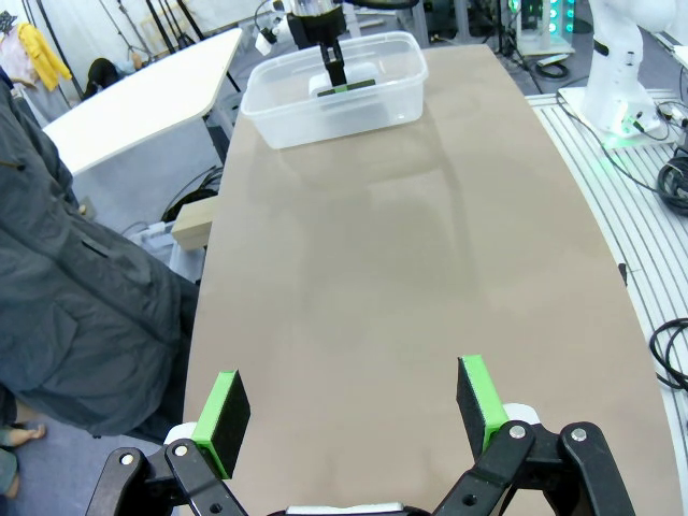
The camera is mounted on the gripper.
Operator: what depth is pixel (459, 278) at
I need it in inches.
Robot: 19.1 inches
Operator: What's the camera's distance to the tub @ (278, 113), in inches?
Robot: 24.3 inches
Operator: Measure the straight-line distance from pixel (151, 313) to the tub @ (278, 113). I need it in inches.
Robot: 15.5 inches
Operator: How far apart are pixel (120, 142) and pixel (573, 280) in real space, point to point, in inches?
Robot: 44.1 inches
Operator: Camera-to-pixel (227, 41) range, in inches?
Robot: 45.9 inches
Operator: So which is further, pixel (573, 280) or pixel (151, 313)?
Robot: pixel (151, 313)
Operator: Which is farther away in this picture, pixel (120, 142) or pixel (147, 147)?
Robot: pixel (147, 147)
